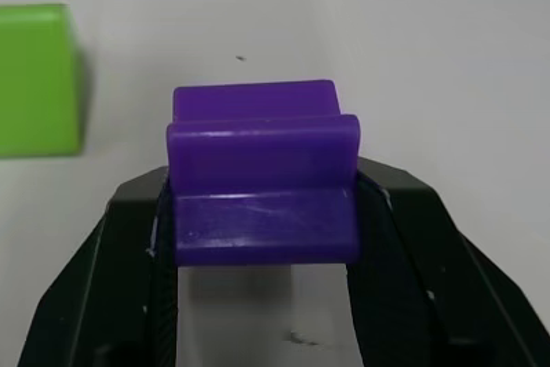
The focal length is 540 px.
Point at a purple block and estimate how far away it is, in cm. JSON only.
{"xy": [262, 155], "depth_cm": 8.4}
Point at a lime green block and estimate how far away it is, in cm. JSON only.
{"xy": [2, 66], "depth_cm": 11.9}
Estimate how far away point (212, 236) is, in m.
0.083
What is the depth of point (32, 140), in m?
0.130
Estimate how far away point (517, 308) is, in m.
0.063
